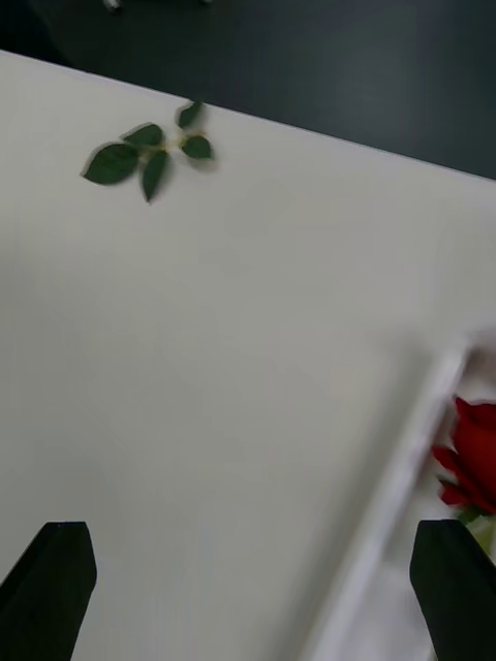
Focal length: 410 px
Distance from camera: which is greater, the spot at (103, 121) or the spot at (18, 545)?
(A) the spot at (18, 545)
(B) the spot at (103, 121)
(B) the spot at (103, 121)
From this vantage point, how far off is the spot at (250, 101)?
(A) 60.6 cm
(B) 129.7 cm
(B) 129.7 cm
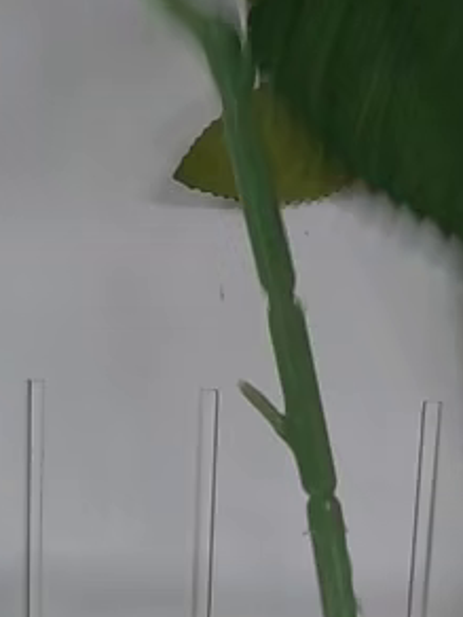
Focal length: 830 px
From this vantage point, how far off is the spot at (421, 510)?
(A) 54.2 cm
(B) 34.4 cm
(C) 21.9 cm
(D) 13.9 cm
(C) 21.9 cm
